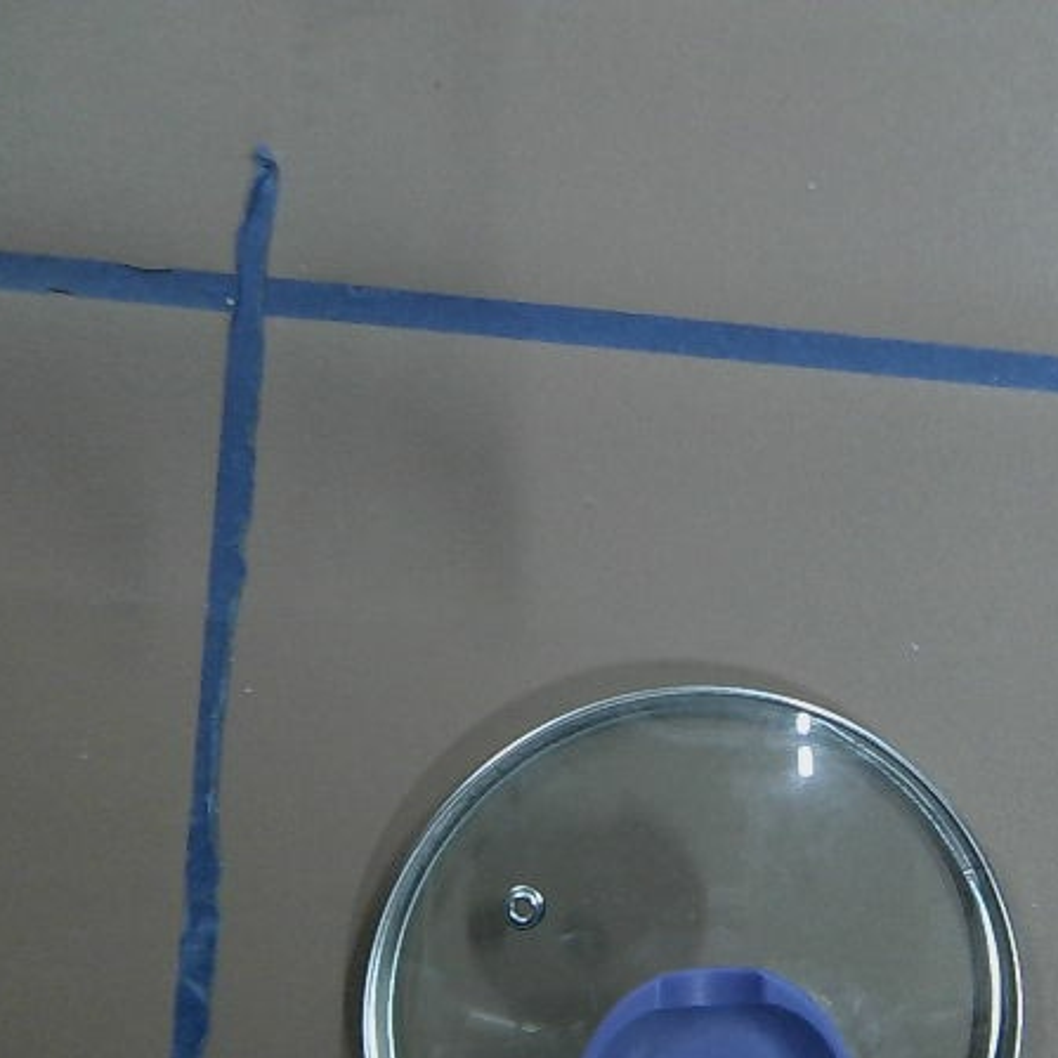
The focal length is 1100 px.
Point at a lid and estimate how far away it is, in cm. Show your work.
Pixel: (667, 832)
Edge pixels: (386, 910), (1002, 910)
Apparent size = 1002 - 386 = 616 px
True size ≈ 16.6 cm
Depth = focal length × true size / apparent size = 1100 × 16.6 / 616 = 29.6 cm
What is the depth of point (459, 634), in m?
0.29
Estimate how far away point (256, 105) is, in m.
0.28
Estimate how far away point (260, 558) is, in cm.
28.7
